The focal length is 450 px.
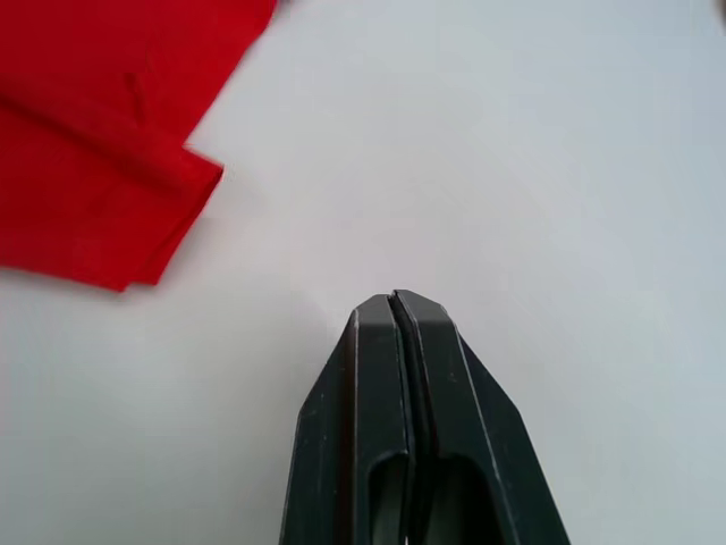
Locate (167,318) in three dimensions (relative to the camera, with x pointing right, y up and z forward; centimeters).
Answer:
(-4.8, -1.2, 10.9)

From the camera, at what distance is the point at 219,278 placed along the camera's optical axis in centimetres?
11.6

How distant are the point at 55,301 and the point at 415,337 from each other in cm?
9.1

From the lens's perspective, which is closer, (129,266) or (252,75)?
(129,266)

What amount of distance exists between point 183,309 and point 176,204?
1.28 inches

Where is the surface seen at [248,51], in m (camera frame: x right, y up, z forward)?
(-0.043, 0.082, 0.166)

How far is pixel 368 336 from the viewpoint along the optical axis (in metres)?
0.069

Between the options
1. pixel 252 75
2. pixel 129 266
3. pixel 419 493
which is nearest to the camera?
pixel 419 493

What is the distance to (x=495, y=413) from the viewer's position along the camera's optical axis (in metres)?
0.060

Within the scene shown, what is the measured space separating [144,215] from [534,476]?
11.4 cm

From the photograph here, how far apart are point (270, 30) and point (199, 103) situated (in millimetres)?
52

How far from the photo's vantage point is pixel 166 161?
128 mm

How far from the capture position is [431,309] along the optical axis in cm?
7.8

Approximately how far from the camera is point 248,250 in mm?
122

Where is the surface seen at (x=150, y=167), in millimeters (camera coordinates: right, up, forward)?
(-61, 29, 127)

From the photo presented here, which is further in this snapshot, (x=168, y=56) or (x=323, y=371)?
(x=168, y=56)

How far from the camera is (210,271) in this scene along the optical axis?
0.117 m

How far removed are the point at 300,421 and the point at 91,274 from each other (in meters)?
0.080

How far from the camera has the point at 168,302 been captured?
0.111 meters

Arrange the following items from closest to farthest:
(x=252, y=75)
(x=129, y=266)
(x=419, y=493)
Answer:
1. (x=419, y=493)
2. (x=129, y=266)
3. (x=252, y=75)

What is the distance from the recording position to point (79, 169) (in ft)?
0.406

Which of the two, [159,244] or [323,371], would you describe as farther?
[159,244]
